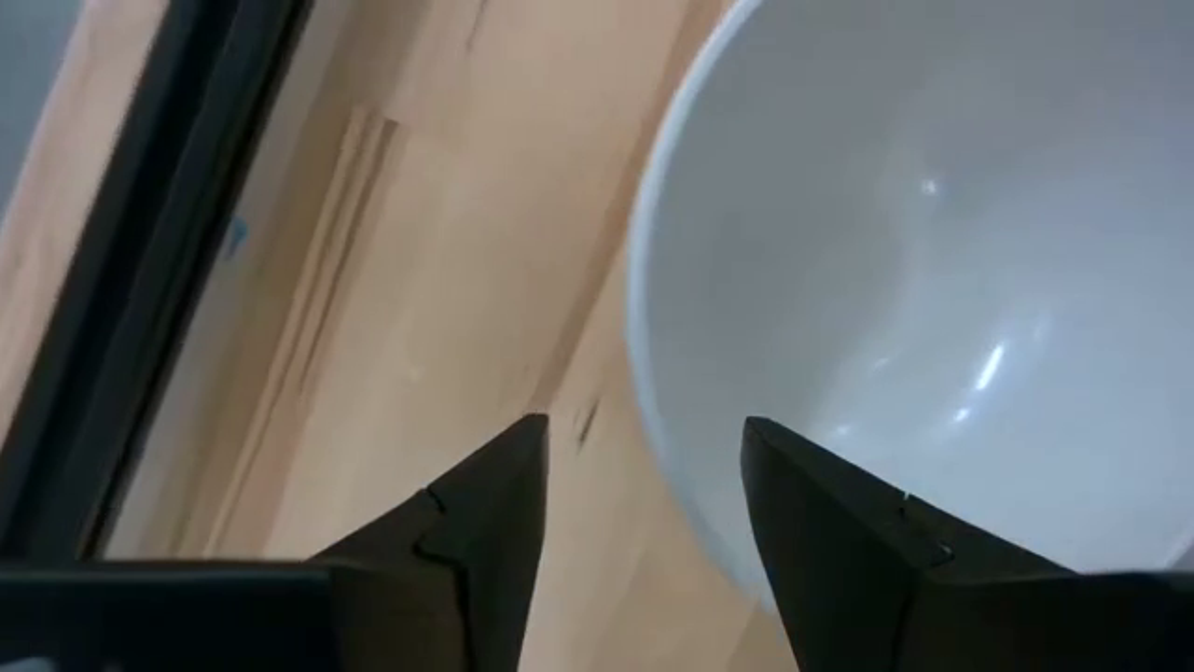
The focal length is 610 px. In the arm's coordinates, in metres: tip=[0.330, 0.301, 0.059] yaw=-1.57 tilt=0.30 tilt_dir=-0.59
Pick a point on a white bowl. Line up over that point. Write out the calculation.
White bowl: pixel (915, 230)
Where the gripper would land: (596, 385)
Gap right in the image ≈ 0.088 m
Gap up in the image ≈ 0.044 m
Image right, in the arm's axes = (cos(yaw), sin(yaw)) = (cos(-1.57), sin(-1.57)) = (0.001, -1.000)
Image up, in the arm's axes = (-sin(yaw), cos(yaw)) = (1.000, 0.001)
Move = gap right * image right + gap up * image up = 0.088 * (0.001, -1.000) + 0.044 * (1.000, 0.001) = (0.044, -0.088) m
New position = tip + move = (0.330, 0.301) + (0.044, -0.088) = (0.374, 0.213) m
Distance to move = sqrt(0.044^2 + (-0.088)^2) = 0.098 m
Lined up before the move (within 0.02 m)? 0.098 >= 0.02, so no
